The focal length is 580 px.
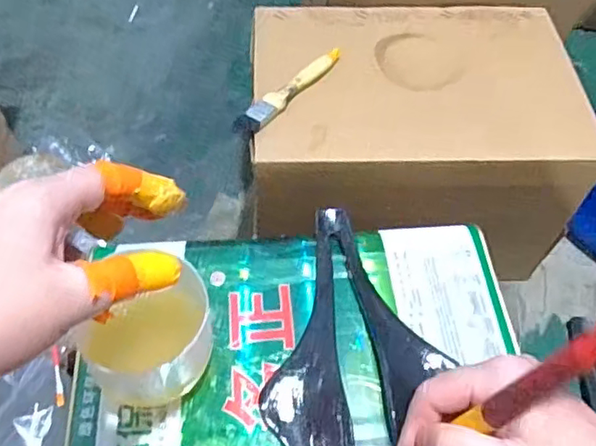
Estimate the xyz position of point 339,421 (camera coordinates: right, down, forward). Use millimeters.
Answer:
(30, 142, 411)

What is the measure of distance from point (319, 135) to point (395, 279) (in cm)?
17.6

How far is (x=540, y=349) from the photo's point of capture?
72.7cm

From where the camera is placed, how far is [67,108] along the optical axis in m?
0.917

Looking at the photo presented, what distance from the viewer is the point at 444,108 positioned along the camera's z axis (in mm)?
610

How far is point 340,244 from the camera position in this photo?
1.663 ft

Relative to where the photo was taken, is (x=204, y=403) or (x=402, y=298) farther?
(x=402, y=298)

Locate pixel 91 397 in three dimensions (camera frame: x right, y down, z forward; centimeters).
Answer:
(-15.5, 13.2, 43.4)

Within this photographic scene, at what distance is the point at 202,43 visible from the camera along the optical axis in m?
1.024

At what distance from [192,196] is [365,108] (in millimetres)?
320

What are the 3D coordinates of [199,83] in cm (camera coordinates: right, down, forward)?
(-16.5, -23.5, 97.1)

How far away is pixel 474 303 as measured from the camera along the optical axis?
1.572ft

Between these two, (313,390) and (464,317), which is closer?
(313,390)

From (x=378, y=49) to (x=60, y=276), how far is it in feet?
1.646

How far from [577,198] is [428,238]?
202mm

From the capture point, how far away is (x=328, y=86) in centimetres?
61.0

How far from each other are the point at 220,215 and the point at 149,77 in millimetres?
319

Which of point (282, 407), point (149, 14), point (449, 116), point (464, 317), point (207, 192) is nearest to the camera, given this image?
point (282, 407)

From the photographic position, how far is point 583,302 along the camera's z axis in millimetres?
751

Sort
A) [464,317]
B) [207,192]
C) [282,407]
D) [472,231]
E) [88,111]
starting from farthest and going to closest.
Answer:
[88,111] > [207,192] > [472,231] > [464,317] > [282,407]

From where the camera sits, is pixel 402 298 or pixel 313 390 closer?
pixel 313 390

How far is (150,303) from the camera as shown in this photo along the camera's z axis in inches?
17.46

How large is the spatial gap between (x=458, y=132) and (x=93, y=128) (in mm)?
567
